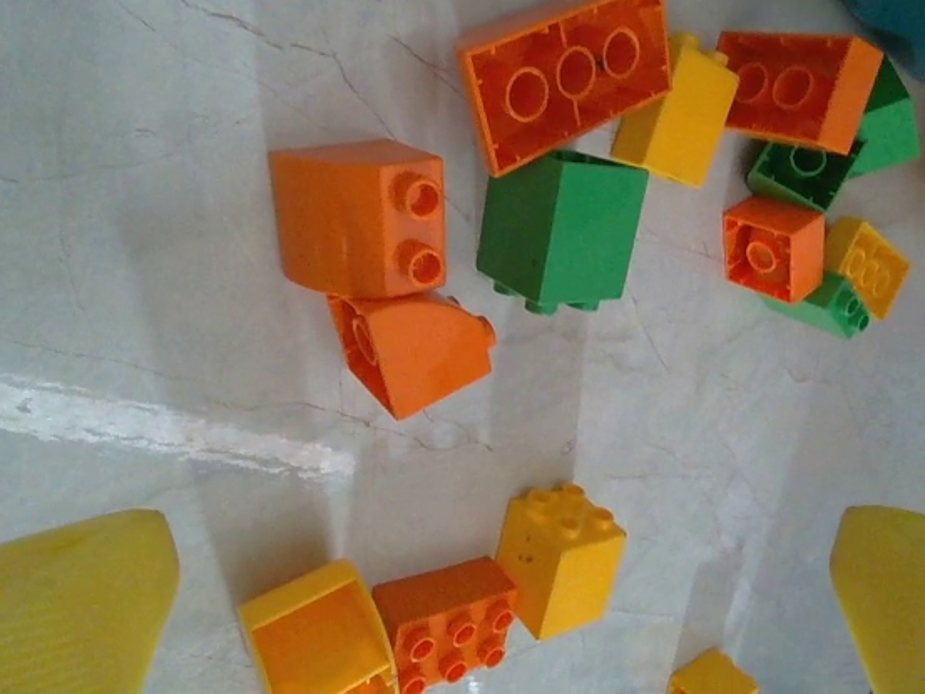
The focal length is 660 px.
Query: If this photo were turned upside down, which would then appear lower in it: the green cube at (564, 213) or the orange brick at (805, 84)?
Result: the orange brick
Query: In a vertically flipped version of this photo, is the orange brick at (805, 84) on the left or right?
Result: right
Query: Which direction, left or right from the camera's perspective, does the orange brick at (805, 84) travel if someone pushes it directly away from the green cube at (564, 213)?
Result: right
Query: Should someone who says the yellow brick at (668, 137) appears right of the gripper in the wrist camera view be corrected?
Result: no
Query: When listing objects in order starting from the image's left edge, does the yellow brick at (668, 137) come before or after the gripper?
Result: after
